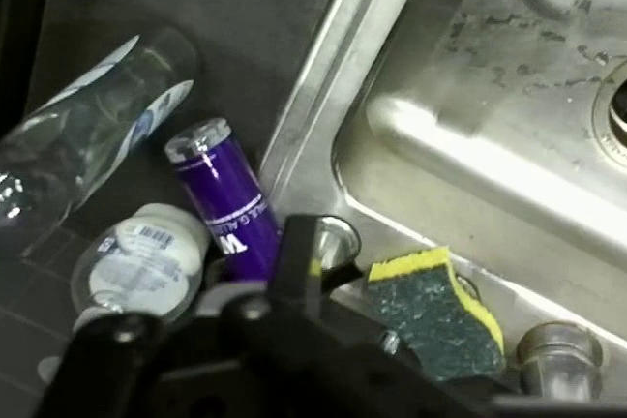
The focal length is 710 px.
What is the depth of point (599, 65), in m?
0.578
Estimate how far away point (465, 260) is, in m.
0.541
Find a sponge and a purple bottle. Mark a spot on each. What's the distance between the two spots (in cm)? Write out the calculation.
Sponge: at (429, 311), depth ~ 52.9 cm
Purple bottle: at (205, 154), depth ~ 48.2 cm
Difference across the image ~ 19.3 cm
Depth difference = 52.9 - 48.2 = 4.7 cm
Straight-line distance = sqrt(difference across the image**2 + depth difference**2) = sqrt(19.3**2 + 4.7**2) = 19.9 cm
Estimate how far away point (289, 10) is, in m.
0.462
